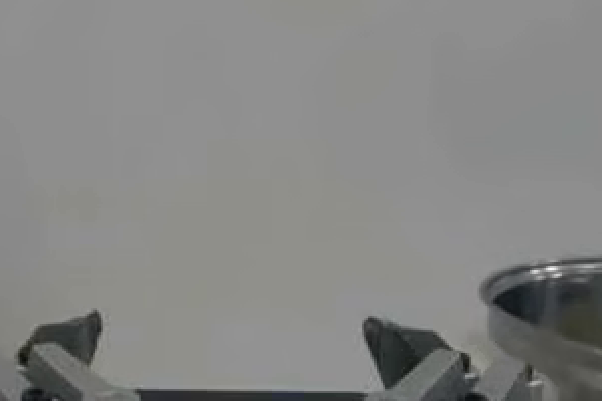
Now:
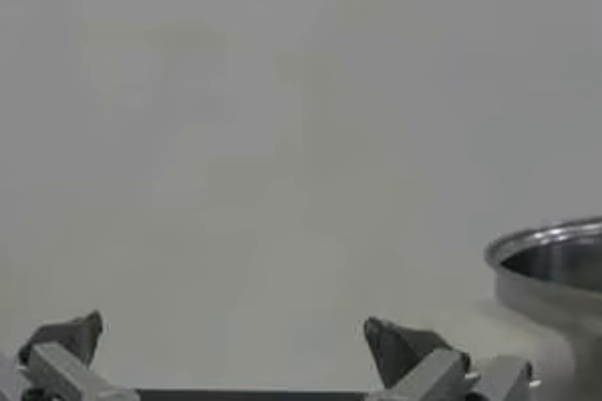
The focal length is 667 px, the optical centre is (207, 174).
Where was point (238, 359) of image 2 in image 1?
[232, 363]
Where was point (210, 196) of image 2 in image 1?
[216, 202]
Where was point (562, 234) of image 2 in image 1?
[558, 272]
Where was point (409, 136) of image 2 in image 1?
[417, 157]
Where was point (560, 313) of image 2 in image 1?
[549, 358]
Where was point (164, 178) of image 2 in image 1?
[172, 180]
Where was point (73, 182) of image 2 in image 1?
[83, 178]
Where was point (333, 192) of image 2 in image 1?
[337, 207]
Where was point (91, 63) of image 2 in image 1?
[109, 62]
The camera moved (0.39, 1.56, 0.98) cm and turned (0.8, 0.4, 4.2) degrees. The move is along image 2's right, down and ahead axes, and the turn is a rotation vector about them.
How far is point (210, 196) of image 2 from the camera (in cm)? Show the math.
Match in image 1: (216, 202)
Lens distortion: small
With the camera's turn undone = (216, 202) rotated by (-0.8, -0.4, -4.2) degrees = (214, 211)
Parallax in y = 211 − 196 = 15 px
Pixels from centre = 211 − 174 = 37 px
Depth = (focal length × move down − pixels from centre × move ahead) ÷ parallax = (667 × 1.56 − 37 × 0.98) ÷ 15 = (1040.52 − 36.26) ÷ 15 = 1004.26 ÷ 15 = 67.0 cm
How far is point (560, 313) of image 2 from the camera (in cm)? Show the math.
Match in image 1: (549, 358)
Lens distortion: small
With the camera's turn undone = (549, 358) rotated by (-0.8, -0.4, -4.2) degrees = (557, 342)
Parallax in y = 342 − 313 = 29 px
Pixels from centre = 342 − 174 = 168 px
Depth = (focal length × move down − pixels from centre × move ahead) ÷ parallax = (667 × 1.56 − 168 × 0.98) ÷ 29 = (1040.52 − 164.64) ÷ 29 = 875.88 ÷ 29 = 30.2 cm
